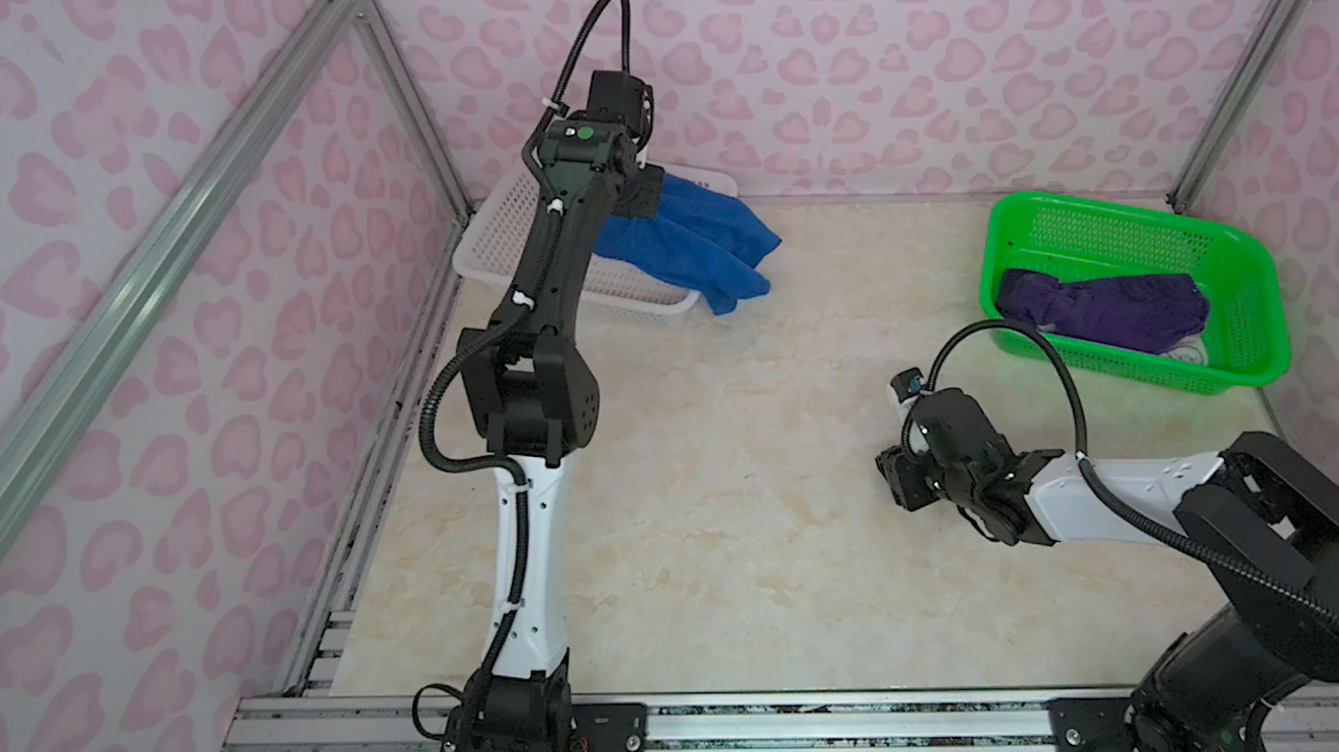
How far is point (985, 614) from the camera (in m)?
0.833
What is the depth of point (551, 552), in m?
0.654
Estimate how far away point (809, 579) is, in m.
0.858
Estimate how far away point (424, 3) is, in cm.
99.5
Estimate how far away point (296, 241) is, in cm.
88.3
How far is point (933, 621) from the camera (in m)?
0.826
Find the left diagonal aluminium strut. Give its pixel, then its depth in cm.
(322, 19), 88.1 cm
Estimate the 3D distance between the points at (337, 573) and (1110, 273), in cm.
110.8
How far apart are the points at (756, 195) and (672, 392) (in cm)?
38.0
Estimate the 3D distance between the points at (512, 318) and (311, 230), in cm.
46.9
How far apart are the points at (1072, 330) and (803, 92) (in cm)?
50.0
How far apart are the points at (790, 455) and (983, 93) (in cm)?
59.6
